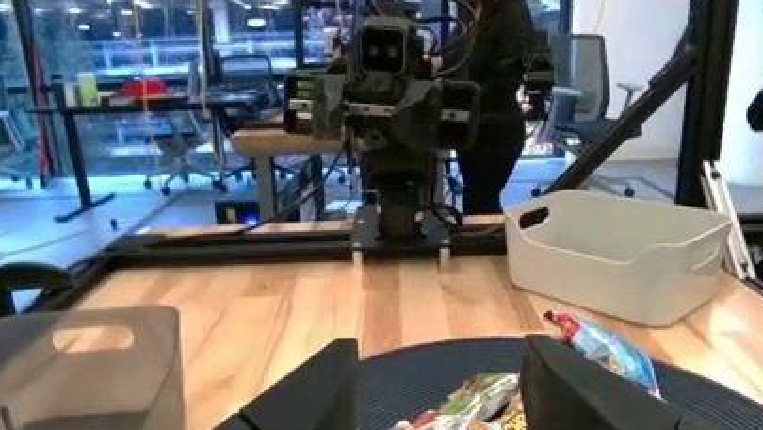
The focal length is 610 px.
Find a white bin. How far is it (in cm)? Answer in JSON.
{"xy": [586, 266], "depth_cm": 58.1}
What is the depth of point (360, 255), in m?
0.752
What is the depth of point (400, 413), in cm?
43.9
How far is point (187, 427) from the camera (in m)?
0.435
